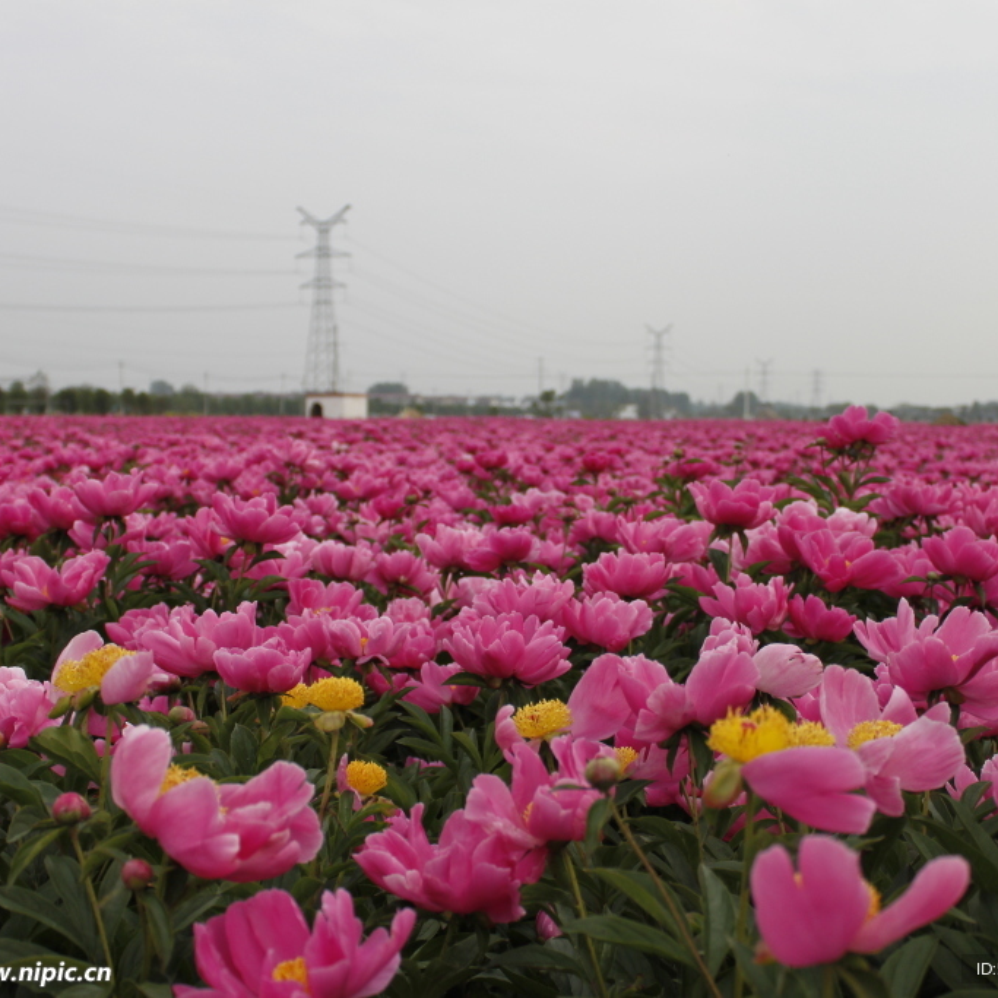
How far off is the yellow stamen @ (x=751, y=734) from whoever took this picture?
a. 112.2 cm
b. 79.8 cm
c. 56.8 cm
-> c. 56.8 cm
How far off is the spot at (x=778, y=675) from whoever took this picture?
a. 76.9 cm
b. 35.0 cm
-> a. 76.9 cm
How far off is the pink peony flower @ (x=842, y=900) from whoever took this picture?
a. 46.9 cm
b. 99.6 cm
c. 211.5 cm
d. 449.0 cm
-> a. 46.9 cm
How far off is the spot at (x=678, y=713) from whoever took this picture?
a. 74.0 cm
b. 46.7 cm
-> a. 74.0 cm
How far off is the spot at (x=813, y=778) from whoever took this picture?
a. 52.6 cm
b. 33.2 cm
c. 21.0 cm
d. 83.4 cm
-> a. 52.6 cm
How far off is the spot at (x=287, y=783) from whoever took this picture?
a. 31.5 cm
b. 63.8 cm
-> b. 63.8 cm
